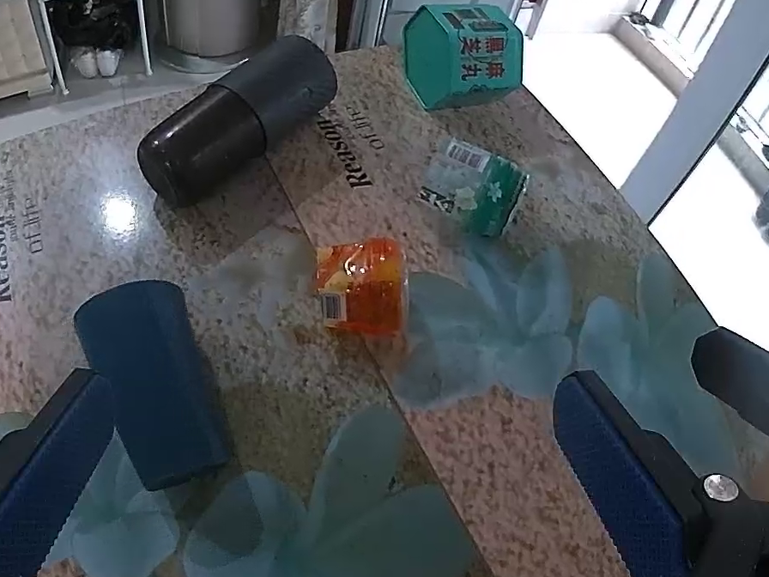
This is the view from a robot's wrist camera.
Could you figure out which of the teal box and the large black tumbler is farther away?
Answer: The teal box.
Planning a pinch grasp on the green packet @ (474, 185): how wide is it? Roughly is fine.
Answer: Around 8 cm across.
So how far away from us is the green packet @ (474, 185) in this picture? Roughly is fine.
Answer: The depth is 40 cm.
